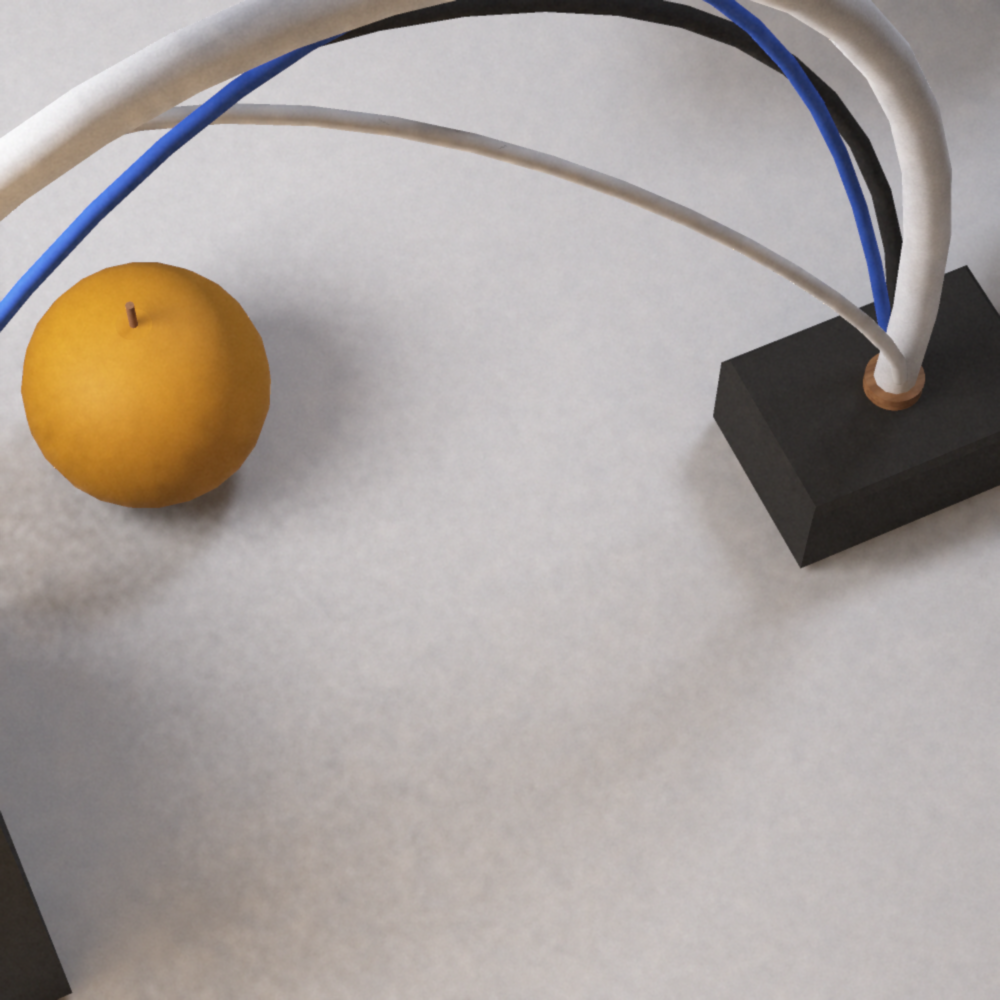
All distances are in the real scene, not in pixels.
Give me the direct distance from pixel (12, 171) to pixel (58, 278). 33.7cm.
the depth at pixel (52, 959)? 70.0cm.
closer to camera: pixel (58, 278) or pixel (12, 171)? Pixel (12, 171).
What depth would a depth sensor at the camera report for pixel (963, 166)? 86.5cm.
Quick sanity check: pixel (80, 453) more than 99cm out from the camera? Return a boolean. False
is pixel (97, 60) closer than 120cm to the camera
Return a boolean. True
